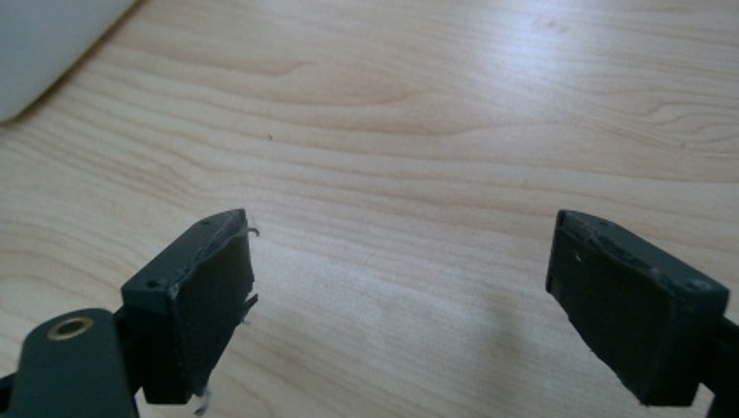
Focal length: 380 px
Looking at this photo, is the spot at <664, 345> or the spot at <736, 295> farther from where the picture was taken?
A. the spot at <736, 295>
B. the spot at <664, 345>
A

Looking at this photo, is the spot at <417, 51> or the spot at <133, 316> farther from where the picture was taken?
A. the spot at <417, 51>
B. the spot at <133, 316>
A

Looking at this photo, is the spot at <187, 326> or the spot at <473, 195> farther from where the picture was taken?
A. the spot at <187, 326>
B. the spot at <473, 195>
B

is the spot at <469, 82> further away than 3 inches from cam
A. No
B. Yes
B

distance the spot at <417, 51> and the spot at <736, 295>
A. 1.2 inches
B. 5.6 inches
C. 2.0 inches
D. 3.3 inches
B

